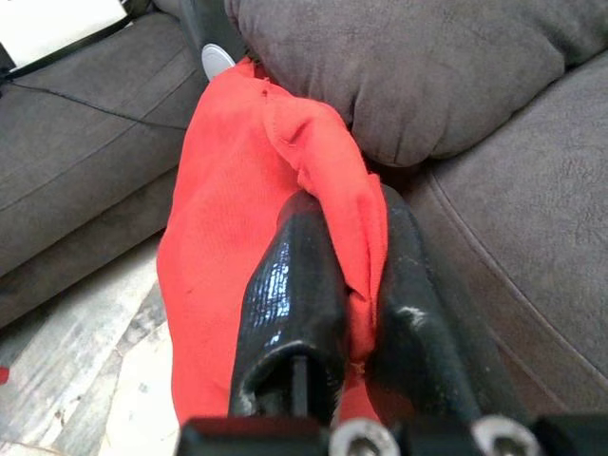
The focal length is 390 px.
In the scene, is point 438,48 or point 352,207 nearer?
point 352,207

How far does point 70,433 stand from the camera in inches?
29.66

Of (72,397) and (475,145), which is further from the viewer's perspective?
(72,397)

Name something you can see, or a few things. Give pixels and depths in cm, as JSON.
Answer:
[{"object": "red cloth", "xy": [332, 199], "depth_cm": 6.5}]

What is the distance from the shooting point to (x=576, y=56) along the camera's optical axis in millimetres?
250

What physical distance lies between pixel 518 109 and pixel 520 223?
0.294 feet

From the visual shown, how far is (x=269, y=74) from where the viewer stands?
0.328 metres

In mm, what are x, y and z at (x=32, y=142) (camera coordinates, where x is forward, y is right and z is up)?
(735, -514, 150)

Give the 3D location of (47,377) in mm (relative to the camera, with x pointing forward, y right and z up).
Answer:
(879, -582, -361)

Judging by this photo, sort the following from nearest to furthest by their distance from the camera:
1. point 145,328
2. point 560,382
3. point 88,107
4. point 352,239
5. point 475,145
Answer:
point 352,239 < point 560,382 < point 475,145 < point 88,107 < point 145,328

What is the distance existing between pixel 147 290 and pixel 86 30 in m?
0.644

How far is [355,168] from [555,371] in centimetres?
21.5

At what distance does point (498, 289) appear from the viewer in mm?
224

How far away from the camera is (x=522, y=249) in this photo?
204mm

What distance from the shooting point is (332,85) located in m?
0.236

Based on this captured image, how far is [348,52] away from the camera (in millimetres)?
229

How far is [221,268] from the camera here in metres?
0.115

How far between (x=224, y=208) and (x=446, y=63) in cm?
17.7
